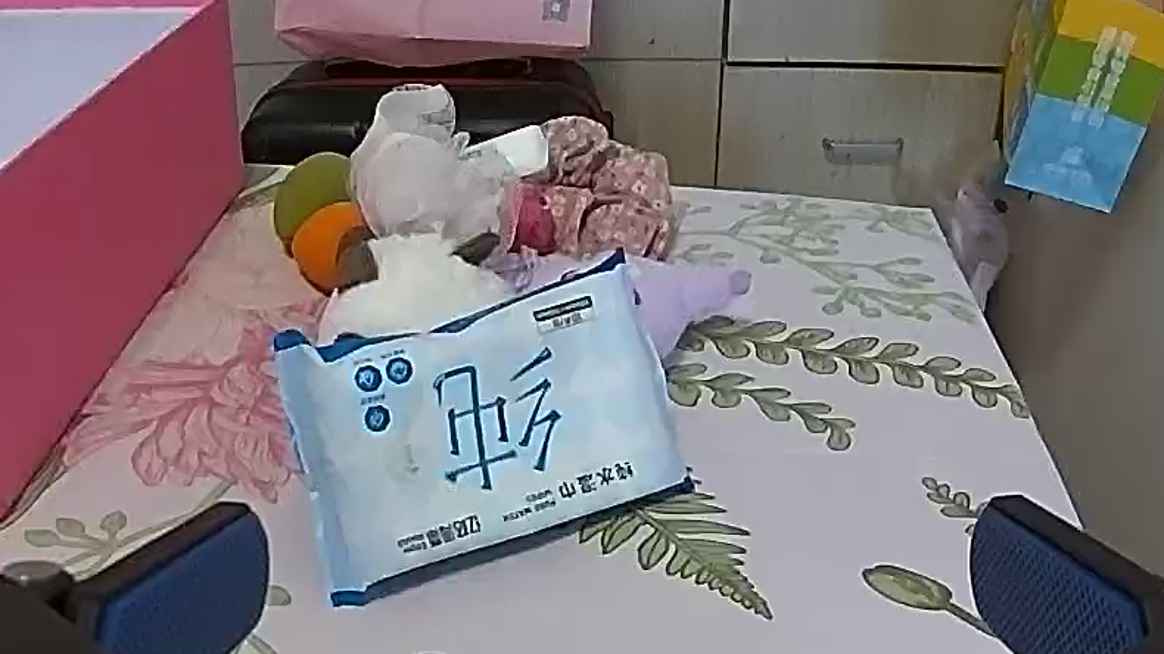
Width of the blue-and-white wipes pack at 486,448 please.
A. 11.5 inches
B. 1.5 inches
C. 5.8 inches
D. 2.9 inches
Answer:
D. 2.9 inches
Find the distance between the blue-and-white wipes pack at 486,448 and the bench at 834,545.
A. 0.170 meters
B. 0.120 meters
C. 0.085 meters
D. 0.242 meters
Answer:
B. 0.120 meters
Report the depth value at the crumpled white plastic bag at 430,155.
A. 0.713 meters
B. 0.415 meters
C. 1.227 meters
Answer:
B. 0.415 meters
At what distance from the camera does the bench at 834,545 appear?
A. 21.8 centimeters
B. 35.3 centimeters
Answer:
B. 35.3 centimeters
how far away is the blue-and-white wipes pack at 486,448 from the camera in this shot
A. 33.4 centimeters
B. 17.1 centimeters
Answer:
A. 33.4 centimeters
